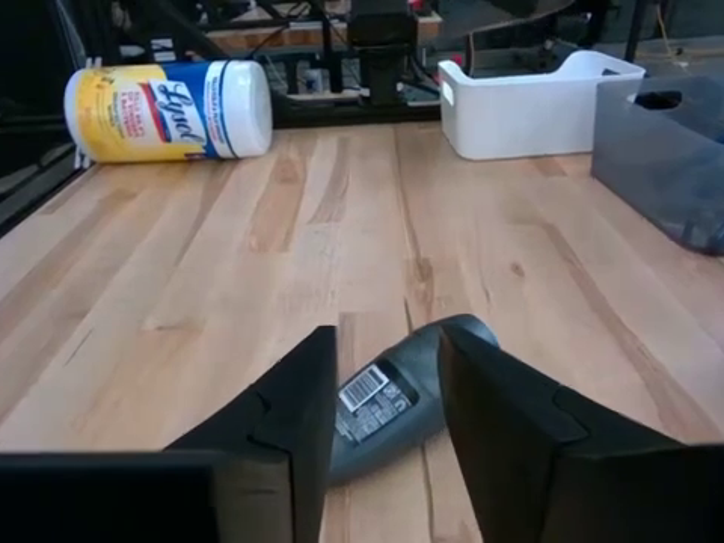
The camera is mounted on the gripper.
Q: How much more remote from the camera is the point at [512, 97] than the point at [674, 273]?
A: 6.2 inches
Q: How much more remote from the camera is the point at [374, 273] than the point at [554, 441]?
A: 11.8 inches
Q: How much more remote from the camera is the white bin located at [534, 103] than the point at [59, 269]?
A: 4.6 inches
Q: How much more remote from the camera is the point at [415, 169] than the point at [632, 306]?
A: 8.3 inches
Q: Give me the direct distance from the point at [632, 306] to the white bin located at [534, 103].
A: 10.7 inches
